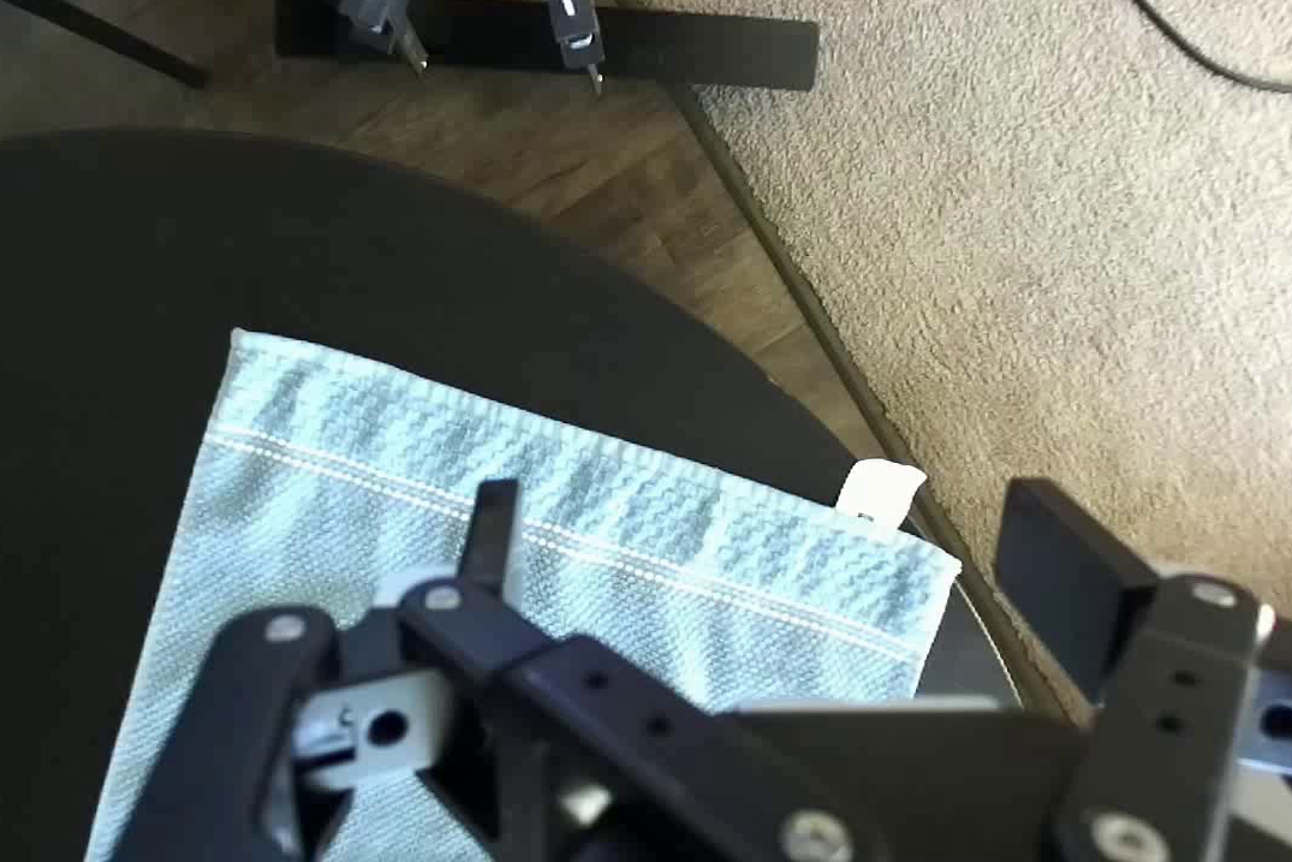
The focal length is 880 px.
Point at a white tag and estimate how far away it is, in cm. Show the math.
Location: (879, 492)
Edge pixels: (847, 477), (911, 505)
Span in the image = sqrt((911 - 847)^2 + (505 - 477)^2) = 70 px
True span ≈ 3.8 cm
Depth = focal length * true span / span in the image = 880 * 3.8 / 70 = 47.8 cm
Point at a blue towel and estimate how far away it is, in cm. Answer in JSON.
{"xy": [311, 512], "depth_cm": 47.2}
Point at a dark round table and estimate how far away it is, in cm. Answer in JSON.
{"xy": [71, 356], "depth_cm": 46.5}
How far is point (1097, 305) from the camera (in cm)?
115.1
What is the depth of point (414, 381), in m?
0.460
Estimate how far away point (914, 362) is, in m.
1.173
